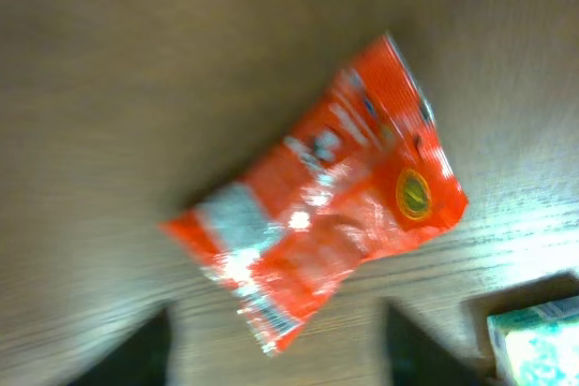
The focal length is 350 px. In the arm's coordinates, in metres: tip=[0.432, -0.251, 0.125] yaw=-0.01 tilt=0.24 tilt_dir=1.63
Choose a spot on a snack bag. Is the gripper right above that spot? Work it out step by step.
Snack bag: pixel (350, 194)
Going straight down, the gripper lands at: (282, 217)
Error right in the picture ≈ 0.036 m
Error up in the picture ≈ 0.012 m
Picture right, in the arm's axes = (cos(yaw), sin(yaw)) = (cos(-0.01), sin(-0.01)) = (1.000, -0.010)
Picture up, in the arm's axes = (-sin(yaw), cos(yaw)) = (0.010, 1.000)
Move = error right · picture right + error up · picture up = 0.036 · (1.000, -0.010) + 0.012 · (0.010, 1.000) = (0.036, 0.012) m
Goal = tip + move = (0.432, -0.251) + (0.036, 0.012) = (0.468, -0.239) m
Distance to move = √(0.036² + 0.012²) = 0.038 m
Lined up (within 0.02 m)? 0.038 ≥ 0.02, so no
